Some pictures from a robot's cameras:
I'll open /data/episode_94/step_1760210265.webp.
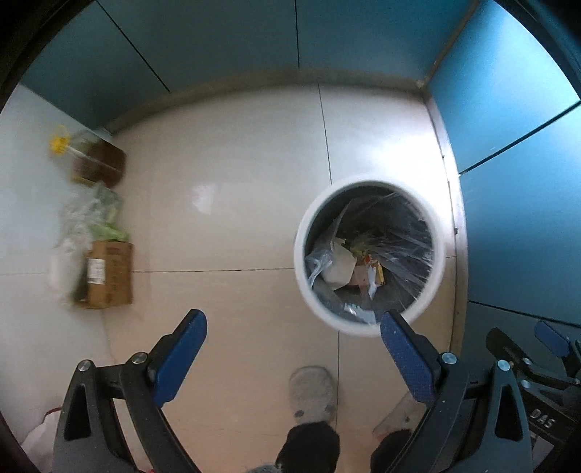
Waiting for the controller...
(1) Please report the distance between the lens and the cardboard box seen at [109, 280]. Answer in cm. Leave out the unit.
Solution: 50.8
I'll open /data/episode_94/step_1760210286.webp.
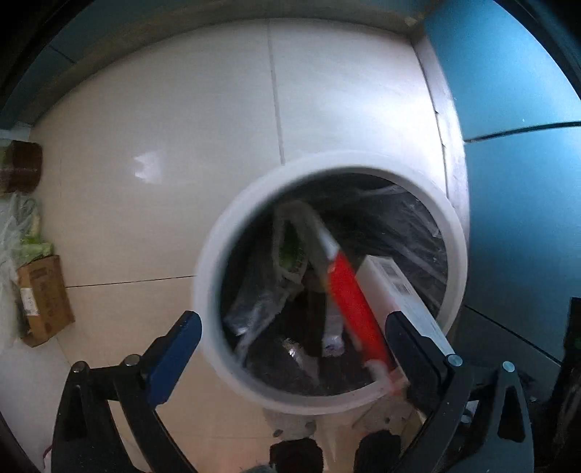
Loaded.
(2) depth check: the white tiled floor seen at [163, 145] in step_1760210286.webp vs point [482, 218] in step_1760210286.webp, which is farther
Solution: white tiled floor seen at [163, 145] in step_1760210286.webp
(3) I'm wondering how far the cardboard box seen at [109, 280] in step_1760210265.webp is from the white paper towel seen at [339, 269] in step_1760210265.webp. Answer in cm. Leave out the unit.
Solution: 67.1
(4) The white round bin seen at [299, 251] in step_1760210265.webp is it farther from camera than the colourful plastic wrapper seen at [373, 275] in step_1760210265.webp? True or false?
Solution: false
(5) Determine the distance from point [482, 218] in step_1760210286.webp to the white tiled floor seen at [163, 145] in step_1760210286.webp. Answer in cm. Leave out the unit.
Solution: 63.5
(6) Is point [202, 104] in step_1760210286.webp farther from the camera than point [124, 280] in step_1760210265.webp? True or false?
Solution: false
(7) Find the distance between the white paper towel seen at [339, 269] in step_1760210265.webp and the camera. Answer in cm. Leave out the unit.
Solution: 42.5
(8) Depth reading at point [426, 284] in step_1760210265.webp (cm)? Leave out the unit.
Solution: 29.9
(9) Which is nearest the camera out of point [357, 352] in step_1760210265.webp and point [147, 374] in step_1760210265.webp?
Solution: point [147, 374] in step_1760210265.webp
